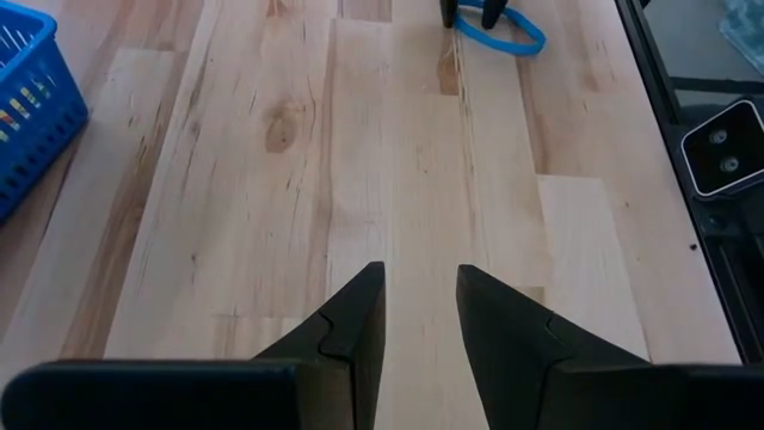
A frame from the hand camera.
### How far left or right, up or down, and forward or back must the fingertips move to reach the blue basket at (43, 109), in millimeters? No need to be exact.
177 to the left, 41 up and 96 forward

